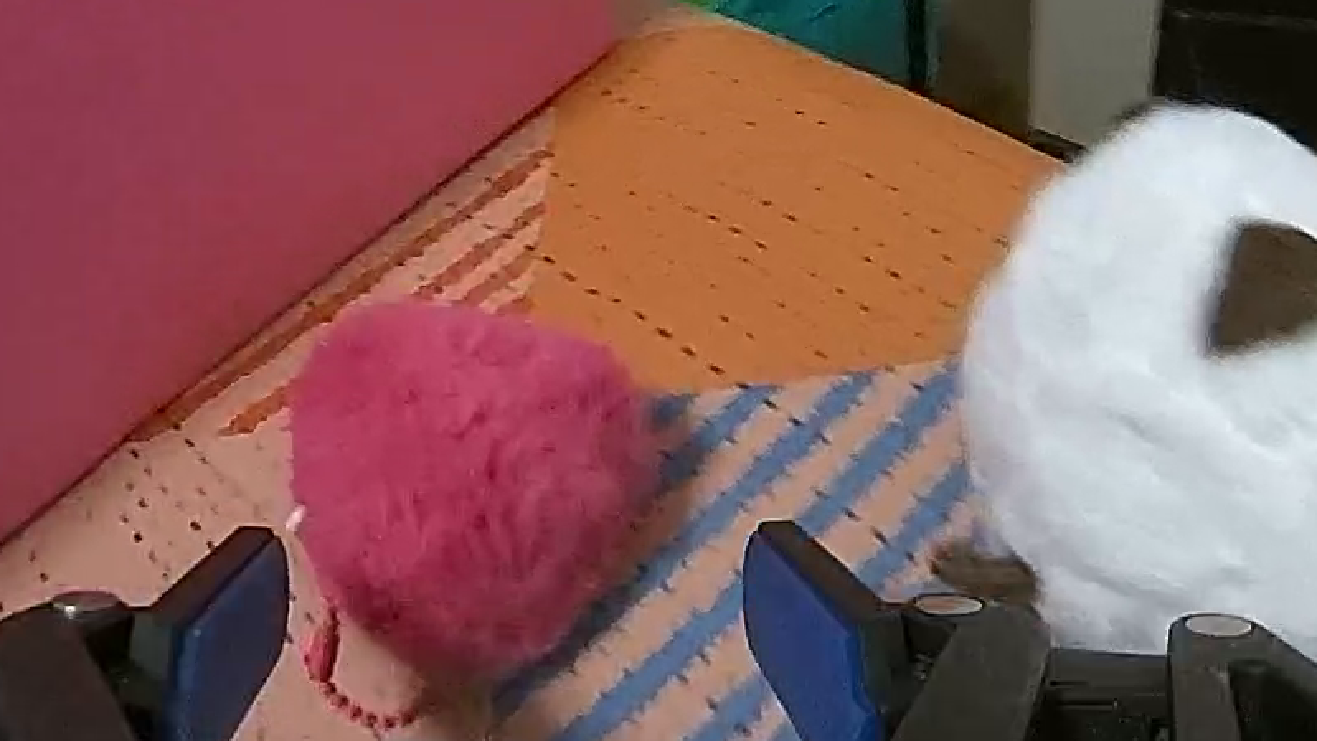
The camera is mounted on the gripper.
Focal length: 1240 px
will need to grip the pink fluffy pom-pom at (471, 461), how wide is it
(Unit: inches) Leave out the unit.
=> 2.2
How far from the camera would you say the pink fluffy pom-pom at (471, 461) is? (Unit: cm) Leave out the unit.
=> 17.6
